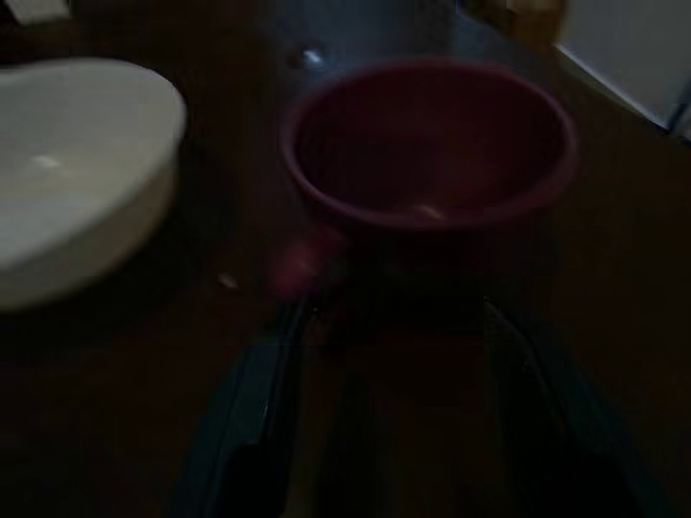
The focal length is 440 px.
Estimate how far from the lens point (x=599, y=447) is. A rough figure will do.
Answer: Maybe 7 centimetres.
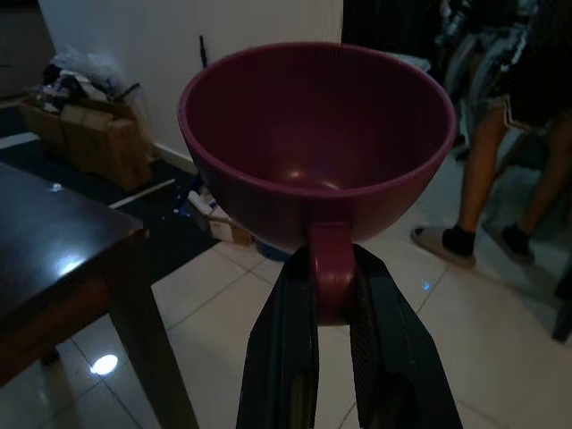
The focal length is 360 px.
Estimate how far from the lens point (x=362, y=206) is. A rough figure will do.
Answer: Maybe 10 centimetres.
